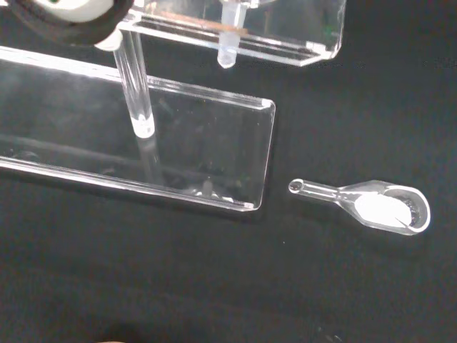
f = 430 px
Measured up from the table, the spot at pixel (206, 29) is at 180 mm.
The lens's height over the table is 319 mm.
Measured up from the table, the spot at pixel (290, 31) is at 183 mm.
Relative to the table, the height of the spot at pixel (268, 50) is 178 mm.
